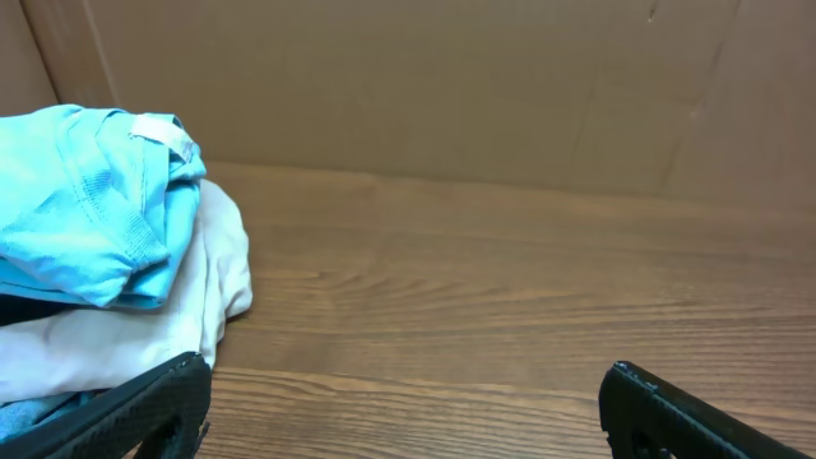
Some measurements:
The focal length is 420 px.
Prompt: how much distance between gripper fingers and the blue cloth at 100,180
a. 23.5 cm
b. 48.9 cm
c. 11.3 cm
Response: a.

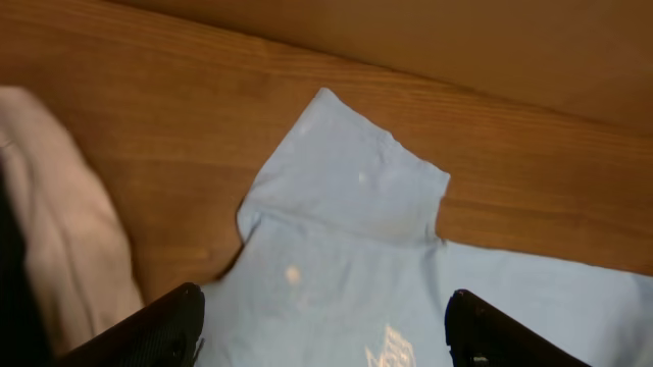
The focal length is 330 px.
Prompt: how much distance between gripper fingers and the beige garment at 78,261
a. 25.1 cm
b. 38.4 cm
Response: a.

